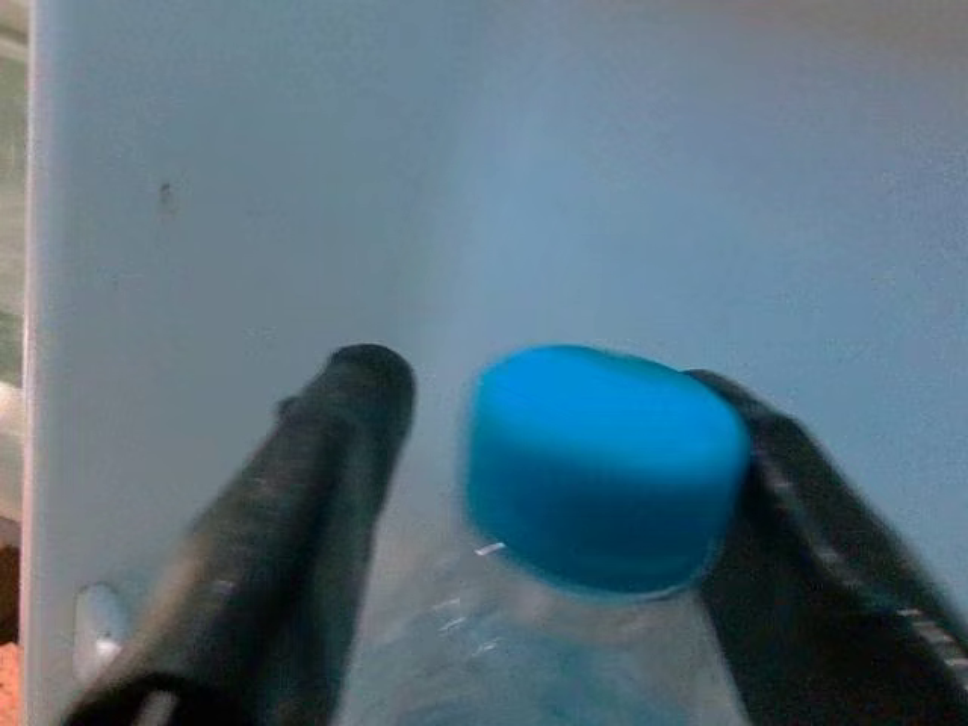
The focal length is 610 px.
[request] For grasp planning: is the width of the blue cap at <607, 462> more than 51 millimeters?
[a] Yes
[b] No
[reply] b
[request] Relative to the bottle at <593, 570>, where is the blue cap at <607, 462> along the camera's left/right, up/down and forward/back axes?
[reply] 1 millimeter right, 13 millimeters up, 2 millimeters back
